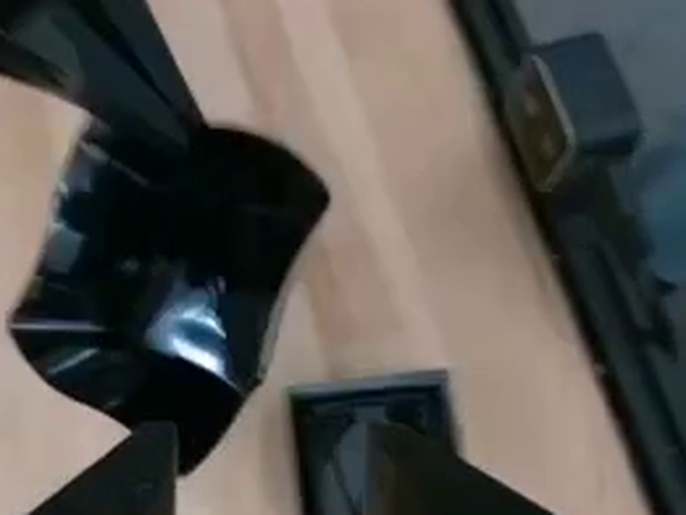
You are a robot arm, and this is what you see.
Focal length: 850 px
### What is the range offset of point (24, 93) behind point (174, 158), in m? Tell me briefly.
It's 0.166 m deeper.

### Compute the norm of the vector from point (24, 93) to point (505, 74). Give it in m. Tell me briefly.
Estimated: 0.224 m.

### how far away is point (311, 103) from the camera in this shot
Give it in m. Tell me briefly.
That's 0.396 m.

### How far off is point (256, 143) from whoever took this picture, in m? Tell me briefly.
Looks like 0.245 m.

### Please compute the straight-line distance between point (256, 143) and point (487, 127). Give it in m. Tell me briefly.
I'd say 0.168 m.

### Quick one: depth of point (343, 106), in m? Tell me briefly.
Depth: 0.395 m.

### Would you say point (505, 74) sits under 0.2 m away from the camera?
No.

